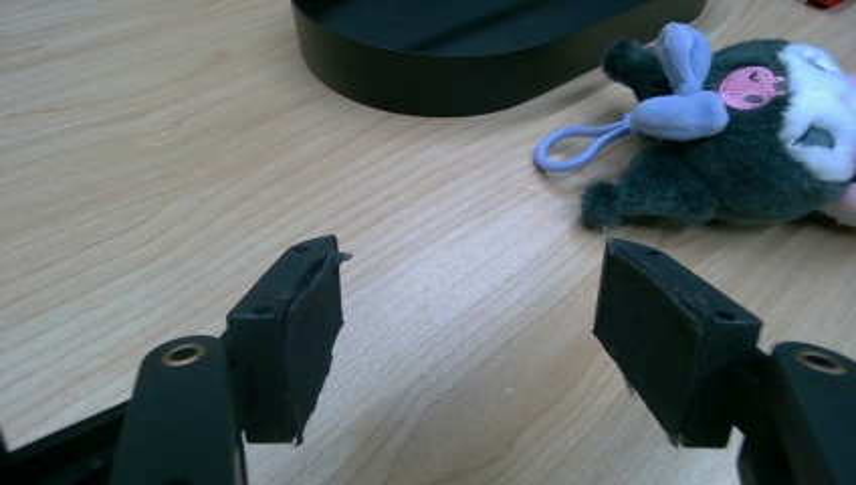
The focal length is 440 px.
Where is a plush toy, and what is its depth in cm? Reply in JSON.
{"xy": [743, 116], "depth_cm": 14.5}
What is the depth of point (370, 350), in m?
0.134
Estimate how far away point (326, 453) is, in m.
0.116
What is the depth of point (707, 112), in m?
0.146
